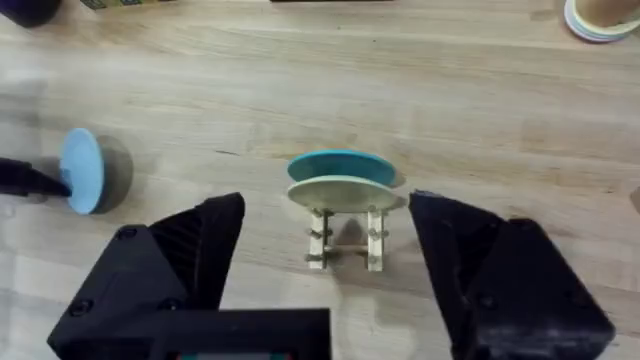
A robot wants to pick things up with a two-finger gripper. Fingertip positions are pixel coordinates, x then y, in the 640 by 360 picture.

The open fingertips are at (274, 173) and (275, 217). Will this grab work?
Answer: No

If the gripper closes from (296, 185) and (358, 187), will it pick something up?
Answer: No

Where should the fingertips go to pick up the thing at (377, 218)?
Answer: [[338, 216], [341, 159]]

